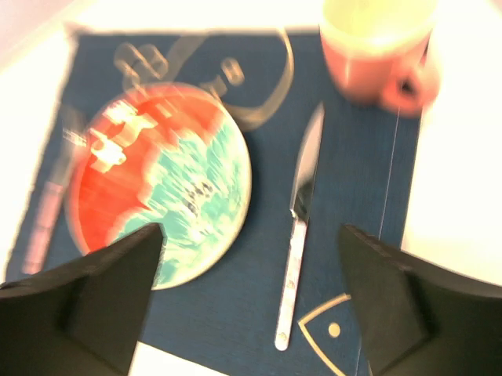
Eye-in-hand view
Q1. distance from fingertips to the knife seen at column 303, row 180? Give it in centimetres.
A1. 17 cm

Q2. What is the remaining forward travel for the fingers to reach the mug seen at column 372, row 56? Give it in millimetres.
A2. 129 mm

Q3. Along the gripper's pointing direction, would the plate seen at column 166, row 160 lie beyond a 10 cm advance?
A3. yes

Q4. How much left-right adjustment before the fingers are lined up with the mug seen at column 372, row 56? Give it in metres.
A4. right 0.09 m

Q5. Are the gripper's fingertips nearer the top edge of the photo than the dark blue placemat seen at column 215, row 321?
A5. yes

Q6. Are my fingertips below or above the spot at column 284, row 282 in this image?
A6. above

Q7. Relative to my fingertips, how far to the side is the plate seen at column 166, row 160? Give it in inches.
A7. left 4 in

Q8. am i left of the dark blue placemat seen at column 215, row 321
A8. no

